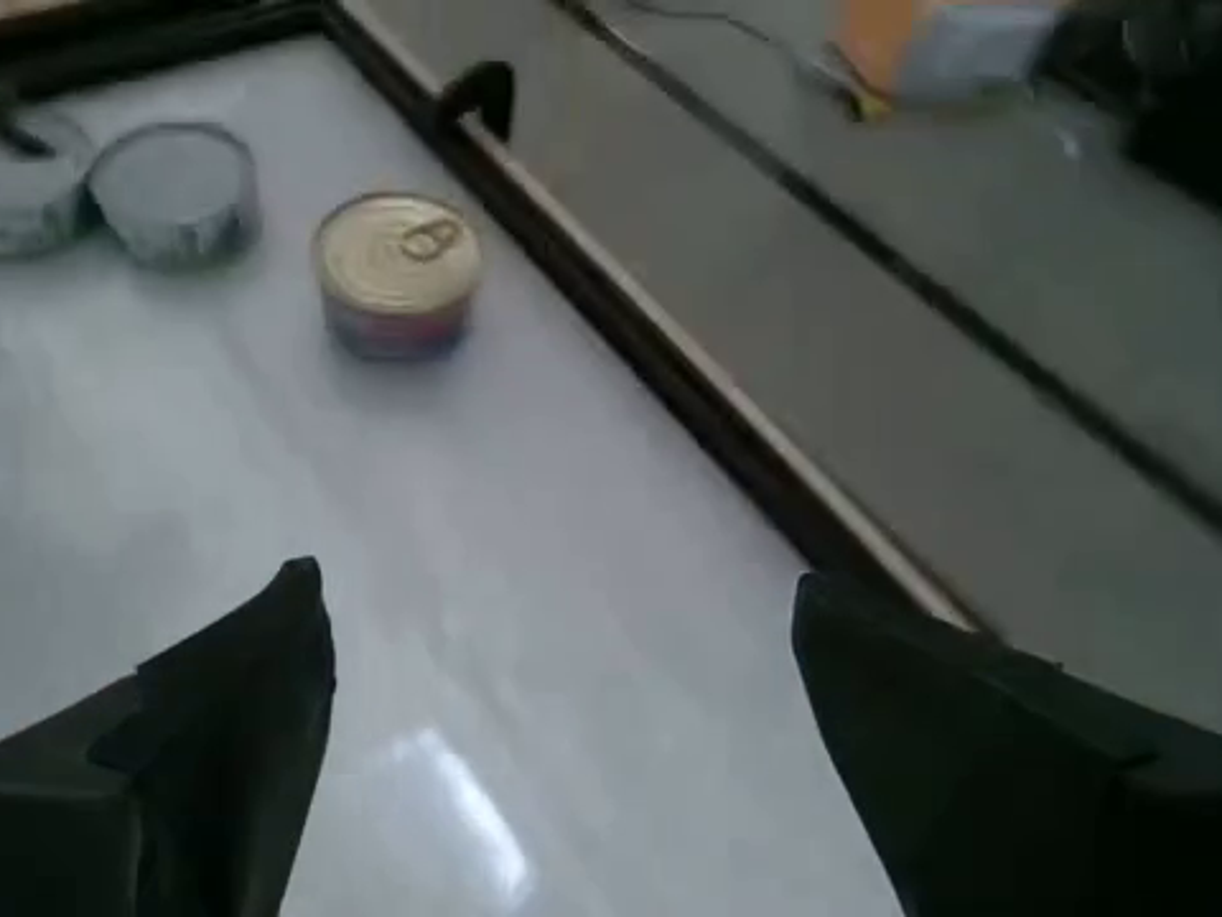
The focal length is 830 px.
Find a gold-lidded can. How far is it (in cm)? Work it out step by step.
Location: (395, 266)
Edges: (316, 276), (479, 276)
Size in the image = 479 - 316 = 163 px
Actual size ~ 7.9 cm
Distance = focal length * actual size / size in the image = 830 * 7.9 / 163 = 40.2 cm
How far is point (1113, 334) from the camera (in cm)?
168.5
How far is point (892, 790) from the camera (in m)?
0.084
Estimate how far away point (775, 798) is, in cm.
31.7
